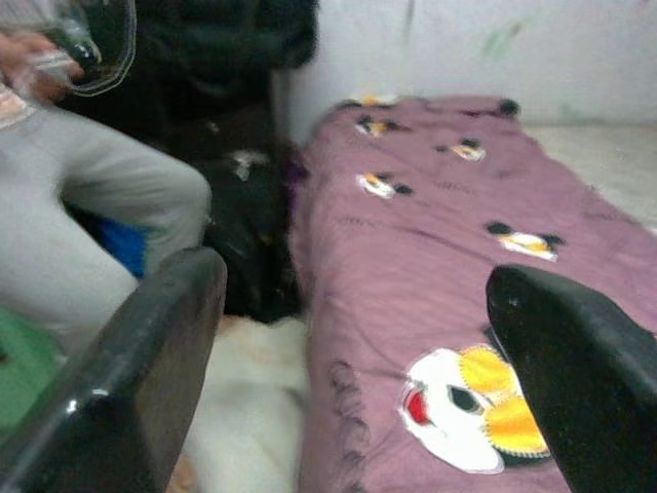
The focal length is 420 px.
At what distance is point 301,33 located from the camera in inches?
39.70

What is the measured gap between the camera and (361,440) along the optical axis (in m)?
0.452

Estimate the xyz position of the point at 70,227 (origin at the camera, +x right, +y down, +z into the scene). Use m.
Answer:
(-0.383, -0.027, 0.622)

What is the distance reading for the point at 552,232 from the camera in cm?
80.2

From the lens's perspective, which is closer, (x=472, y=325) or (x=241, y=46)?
(x=472, y=325)

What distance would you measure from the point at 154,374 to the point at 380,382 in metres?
0.477

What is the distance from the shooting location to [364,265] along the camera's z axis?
713 mm

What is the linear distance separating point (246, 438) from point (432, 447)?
0.580 metres

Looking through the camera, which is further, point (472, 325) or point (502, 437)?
point (472, 325)

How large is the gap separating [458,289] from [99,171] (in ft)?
2.245

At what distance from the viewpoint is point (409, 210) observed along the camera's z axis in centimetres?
87.7

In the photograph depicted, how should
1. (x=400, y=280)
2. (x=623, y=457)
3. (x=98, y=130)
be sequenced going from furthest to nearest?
1. (x=98, y=130)
2. (x=400, y=280)
3. (x=623, y=457)

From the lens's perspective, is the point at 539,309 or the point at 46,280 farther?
the point at 46,280

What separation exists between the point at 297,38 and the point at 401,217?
20.31 inches

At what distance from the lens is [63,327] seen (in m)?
0.582

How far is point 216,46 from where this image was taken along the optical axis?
973mm

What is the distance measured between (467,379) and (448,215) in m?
0.426

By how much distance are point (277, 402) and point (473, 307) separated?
1.812ft

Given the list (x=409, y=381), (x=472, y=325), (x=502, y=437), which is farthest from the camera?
(x=472, y=325)

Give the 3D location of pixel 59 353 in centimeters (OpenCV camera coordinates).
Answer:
(-39.9, 16.0, 62.3)

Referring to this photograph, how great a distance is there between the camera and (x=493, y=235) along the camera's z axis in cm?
79.0

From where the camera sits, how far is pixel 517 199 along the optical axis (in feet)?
2.991

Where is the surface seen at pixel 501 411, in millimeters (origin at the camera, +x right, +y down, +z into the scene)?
(191, 183, 460)
